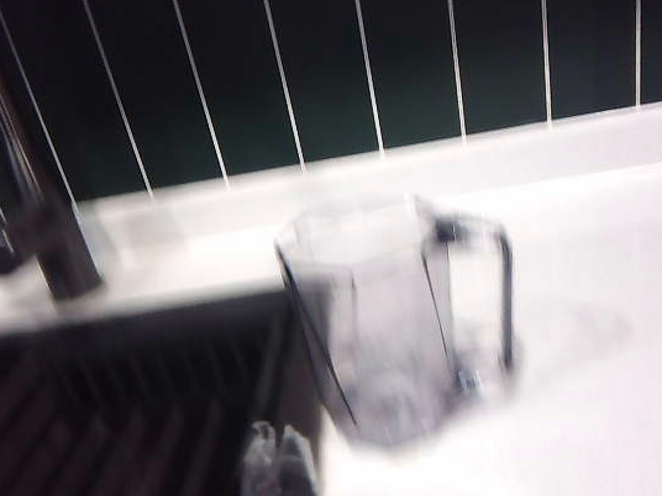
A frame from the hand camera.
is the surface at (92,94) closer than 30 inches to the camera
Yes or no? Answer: yes
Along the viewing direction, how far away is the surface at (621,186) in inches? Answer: Its depth is about 19.6 inches.
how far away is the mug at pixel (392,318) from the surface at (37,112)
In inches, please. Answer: The distance is about 17.0 inches.
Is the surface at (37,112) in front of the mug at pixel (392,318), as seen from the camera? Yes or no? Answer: no
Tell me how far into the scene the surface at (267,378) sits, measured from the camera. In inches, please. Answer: Its depth is about 13.3 inches.
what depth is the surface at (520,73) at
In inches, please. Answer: The surface at (520,73) sits about 19.7 inches away.
